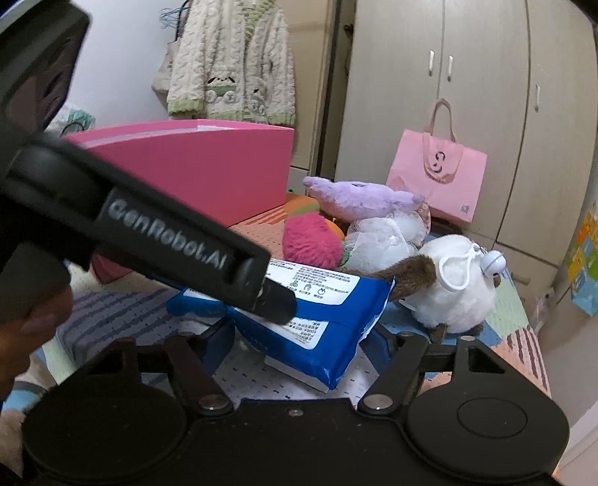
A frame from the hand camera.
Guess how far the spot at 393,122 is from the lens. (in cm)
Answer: Approx. 88.6cm
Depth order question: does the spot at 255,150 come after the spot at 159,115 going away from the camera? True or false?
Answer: False
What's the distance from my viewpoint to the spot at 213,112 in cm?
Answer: Approx. 87.9cm
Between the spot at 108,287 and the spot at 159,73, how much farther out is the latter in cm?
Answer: Approx. 92.8cm
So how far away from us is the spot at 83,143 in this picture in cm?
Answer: Approx. 27.8cm
